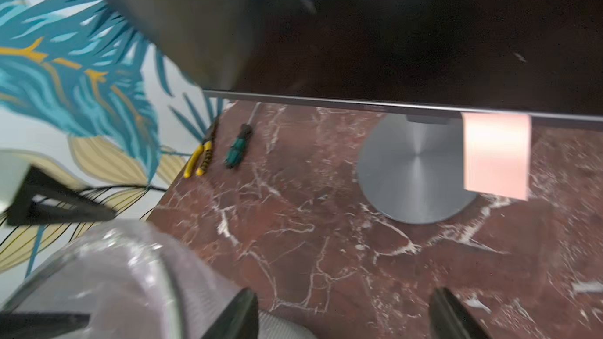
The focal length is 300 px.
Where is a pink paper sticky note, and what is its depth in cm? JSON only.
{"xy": [497, 135], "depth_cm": 26.0}
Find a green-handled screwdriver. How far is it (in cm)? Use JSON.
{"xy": [239, 146], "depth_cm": 63.0}
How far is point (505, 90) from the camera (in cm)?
22.7
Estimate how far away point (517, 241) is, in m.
0.353
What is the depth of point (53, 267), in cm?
23.1
